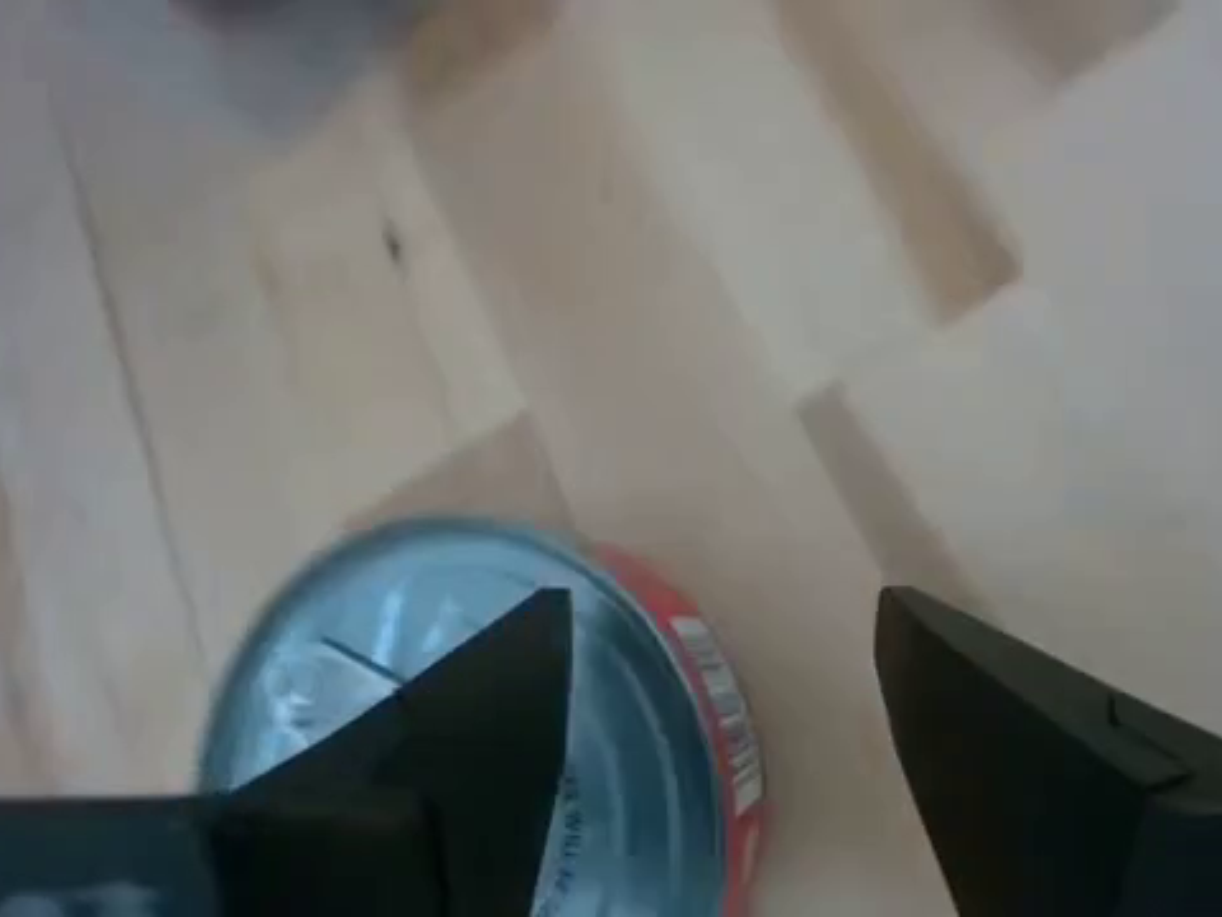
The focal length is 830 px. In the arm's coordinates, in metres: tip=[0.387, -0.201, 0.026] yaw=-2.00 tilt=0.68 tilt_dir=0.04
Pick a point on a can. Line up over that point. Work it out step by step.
Can: at (660, 803)
Where the gripper would land: (792, 624)
Offset right in the image: about -0.013 m
Offset up in the image: about -0.026 m
Image right, in the arm's axes = (cos(yaw), sin(yaw)) = (cos(-2.00), sin(-2.00)) = (-0.416, -0.909)
Image up, in the arm's axes = (-sin(yaw), cos(yaw)) = (0.909, -0.416)
Move = offset right * image right + offset up * image up = -0.013 * (-0.416, -0.909) + (-0.026) * (0.909, -0.416) = (-0.018, 0.023) m
Target = tip + move = (0.387, -0.201) + (-0.018, 0.023) = (0.369, -0.178) m
Distance to move = sqrt((-0.018)^2 + 0.023^2) = 0.029 m
Lined up before moving (within 0.02 m)? 0.029 >= 0.02, so no
